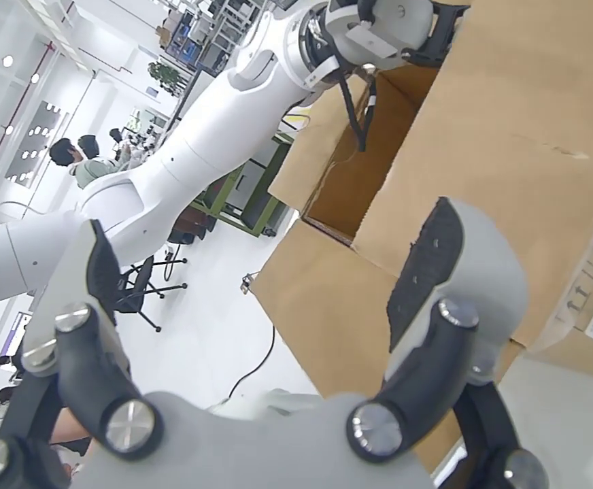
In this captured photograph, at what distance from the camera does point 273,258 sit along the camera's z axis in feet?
1.469

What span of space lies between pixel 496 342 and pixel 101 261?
4.33 inches

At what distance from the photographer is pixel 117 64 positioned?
16.314 ft

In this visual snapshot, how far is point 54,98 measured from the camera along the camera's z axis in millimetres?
4899

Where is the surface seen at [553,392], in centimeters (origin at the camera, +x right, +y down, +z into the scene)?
(23.3, 13.5, 31.4)

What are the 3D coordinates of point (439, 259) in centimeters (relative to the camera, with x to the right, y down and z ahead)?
(3.7, 0.4, 8.9)

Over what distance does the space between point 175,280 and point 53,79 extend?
4.565 m

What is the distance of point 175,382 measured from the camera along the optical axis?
2395 millimetres

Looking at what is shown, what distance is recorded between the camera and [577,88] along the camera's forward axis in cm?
16.2

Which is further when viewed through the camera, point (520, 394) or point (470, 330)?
point (520, 394)

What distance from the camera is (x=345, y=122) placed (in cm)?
45.2

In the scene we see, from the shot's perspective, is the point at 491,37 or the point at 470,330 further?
the point at 491,37

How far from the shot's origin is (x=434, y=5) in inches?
8.93

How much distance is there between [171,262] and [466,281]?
12.043ft

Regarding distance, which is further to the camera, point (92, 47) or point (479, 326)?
point (92, 47)

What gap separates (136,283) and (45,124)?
411.1 centimetres

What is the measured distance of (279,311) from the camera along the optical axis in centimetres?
38.4
